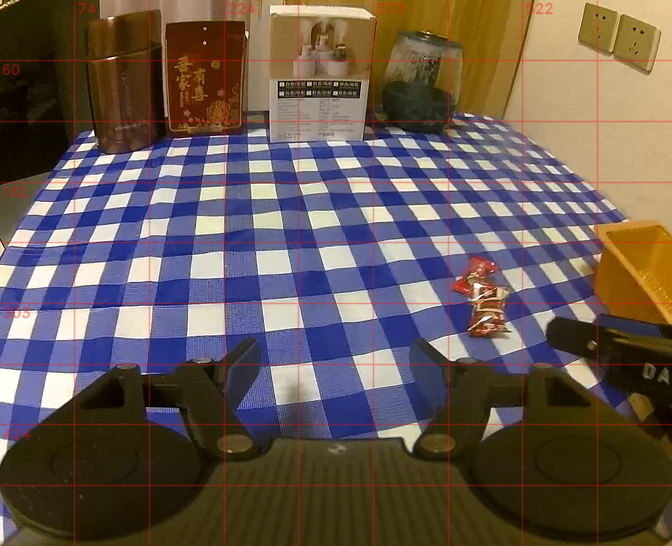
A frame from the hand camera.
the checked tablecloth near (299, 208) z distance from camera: 34.7 cm
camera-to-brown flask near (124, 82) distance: 34.0 cm
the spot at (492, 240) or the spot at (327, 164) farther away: The spot at (327, 164)
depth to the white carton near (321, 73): 39.6 cm
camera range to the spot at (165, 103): 40.9 cm
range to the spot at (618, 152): 42.5 cm
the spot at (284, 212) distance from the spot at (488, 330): 21.9 cm
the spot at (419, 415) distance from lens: 20.4 cm
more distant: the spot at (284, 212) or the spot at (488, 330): The spot at (284, 212)
